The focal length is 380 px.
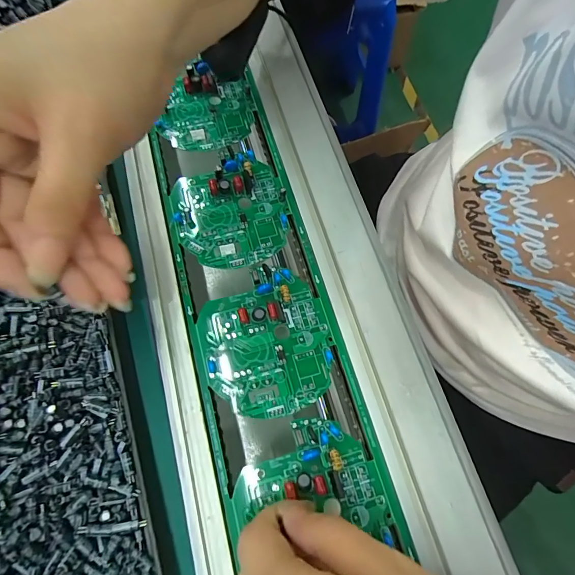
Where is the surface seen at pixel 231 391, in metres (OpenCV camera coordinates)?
(-0.035, 0.064, 0.234)

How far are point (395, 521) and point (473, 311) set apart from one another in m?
0.15

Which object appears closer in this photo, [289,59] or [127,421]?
[127,421]

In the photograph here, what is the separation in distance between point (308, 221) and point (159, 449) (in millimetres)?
170

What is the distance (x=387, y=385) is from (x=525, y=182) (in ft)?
0.48

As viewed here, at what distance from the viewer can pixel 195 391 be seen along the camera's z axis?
0.23 m

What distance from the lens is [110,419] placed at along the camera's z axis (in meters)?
0.19

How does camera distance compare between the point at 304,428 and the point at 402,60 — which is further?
the point at 402,60

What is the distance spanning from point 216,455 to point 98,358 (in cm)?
8.7

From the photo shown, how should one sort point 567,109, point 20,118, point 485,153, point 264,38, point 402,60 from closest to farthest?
point 20,118 < point 567,109 < point 485,153 < point 264,38 < point 402,60

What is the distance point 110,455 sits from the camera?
0.18 meters

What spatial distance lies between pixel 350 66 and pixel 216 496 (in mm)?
1338

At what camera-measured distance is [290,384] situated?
0.24 metres

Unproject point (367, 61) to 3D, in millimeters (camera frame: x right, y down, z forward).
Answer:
(193, -544, 910)

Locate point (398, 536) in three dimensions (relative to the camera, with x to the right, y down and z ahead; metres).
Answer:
(0.062, 0.138, 0.210)

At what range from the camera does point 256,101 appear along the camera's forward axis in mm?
319

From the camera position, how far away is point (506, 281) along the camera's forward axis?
228 mm

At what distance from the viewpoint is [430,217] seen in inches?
11.67

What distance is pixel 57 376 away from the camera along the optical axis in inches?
7.46

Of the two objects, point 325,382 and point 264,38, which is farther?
point 264,38

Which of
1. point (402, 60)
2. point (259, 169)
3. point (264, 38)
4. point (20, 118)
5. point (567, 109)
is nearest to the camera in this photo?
point (20, 118)

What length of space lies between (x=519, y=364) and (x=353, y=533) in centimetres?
16.1

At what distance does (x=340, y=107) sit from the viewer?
1.32 meters
